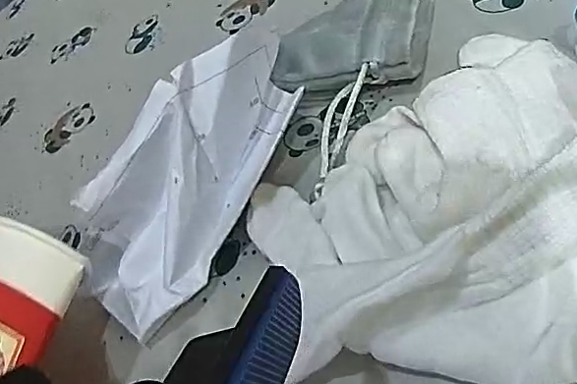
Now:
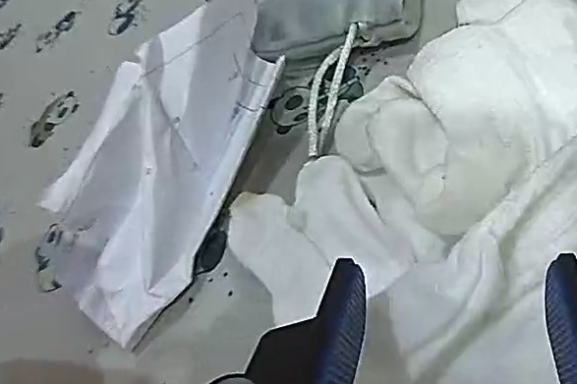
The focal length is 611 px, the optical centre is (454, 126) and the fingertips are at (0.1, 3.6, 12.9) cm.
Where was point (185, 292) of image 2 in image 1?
[200, 292]
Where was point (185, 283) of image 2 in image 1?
[201, 284]
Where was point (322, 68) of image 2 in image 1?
[335, 100]
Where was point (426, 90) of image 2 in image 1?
[428, 121]
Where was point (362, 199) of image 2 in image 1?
[375, 207]
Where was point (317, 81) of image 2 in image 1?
[330, 111]
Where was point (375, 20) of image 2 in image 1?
[384, 60]
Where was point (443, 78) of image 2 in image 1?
[443, 112]
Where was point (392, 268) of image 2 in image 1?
[389, 270]
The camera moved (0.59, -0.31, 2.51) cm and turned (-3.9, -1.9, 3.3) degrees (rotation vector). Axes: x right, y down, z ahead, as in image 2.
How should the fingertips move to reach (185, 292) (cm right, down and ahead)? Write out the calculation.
Same point in image 1: (200, 292)
Lens distortion: large, but it mostly cancels out here
Without the rotation = (200, 292) rotated by (3.9, 1.9, -3.3) degrees = (236, 260)
Parallax in x = 236 - 185 = 51 px
Pixels from centre = 236 - 454 = -218 px
Depth = (focal length * move right - pixels from centre * move ahead) / parallax = (611 * 0.59 - (-218) * 2.51) / 51 = (360.49 - (-547.18)) / 51 = 907.67 / 51 = 17.8 cm
Right of the camera ≈ -8.7 cm
Down from the camera ≈ 5.3 cm
From the fingertips = (right, down, depth) - fingertips = (-8.7, 5.3, 17.8) - (0.1, 3.6, 12.9) = (-8.8, 1.7, 4.9) cm
Between the fingers? no
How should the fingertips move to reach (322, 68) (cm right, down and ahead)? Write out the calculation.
Same point in image 1: (335, 100)
Lens distortion: small
Without the rotation = (335, 100) rotated by (3.9, 1.9, -3.3) degrees = (353, 65)
Parallax in x = 353 - 322 = 31 px
Pixels from centre = 353 - 454 = -101 px
Depth = (focal length * move right - pixels from centre * move ahead) / parallax = (611 * 0.59 - (-101) * 2.51) / 31 = (360.49 - (-253.51)) / 31 = 614 / 31 = 19.8 cm
Right of the camera = (x - centre x) * depth / focal length = (322 - 454) * 19.8 / 611 = -4.3 cm
Down from the camera = (y - centre y) * depth / focal length = (68 - 126) * 19.8 / 611 = -1.9 cm
From the fingertips = (right, down, depth) - fingertips = (-4.3, -1.9, 19.8) - (0.1, 3.6, 12.9) = (-4.4, -5.5, 6.9) cm
Between the fingers? no
